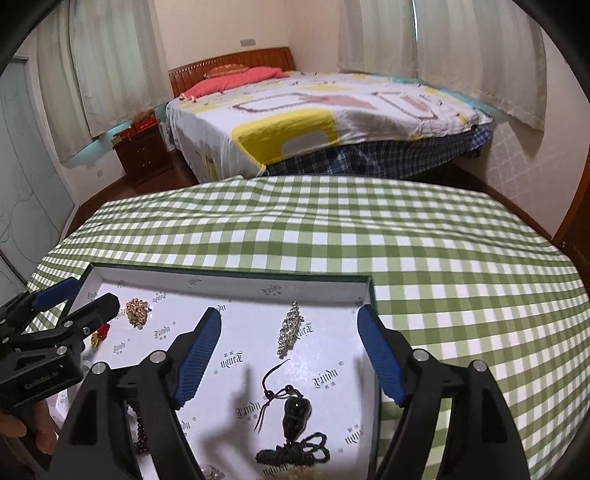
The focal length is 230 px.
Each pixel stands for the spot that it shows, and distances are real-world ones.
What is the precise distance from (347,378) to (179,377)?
0.388 ft

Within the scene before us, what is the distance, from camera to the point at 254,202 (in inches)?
12.76

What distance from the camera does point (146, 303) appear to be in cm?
20.3

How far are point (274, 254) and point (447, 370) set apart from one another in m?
0.182

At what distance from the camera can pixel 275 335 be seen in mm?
170

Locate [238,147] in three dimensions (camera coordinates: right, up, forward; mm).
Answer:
(-87, 186, 360)

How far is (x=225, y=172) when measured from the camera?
425 mm

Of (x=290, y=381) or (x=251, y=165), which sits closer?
(x=290, y=381)

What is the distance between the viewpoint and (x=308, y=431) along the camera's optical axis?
0.382 ft

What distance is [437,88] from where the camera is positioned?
0.896 m

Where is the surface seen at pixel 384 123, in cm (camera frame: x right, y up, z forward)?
(24.9, 33.4, 47.5)

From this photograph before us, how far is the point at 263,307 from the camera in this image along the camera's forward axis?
0.619 ft

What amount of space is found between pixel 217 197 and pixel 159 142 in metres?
1.867

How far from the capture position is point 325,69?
168.7 cm

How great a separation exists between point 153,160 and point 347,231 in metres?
2.102

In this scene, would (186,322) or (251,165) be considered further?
(251,165)

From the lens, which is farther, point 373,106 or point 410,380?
point 373,106

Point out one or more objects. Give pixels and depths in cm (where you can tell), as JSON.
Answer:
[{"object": "cord", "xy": [295, 410]}, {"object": "green-and-white tablecloth", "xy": [443, 258], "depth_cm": 19.3}]
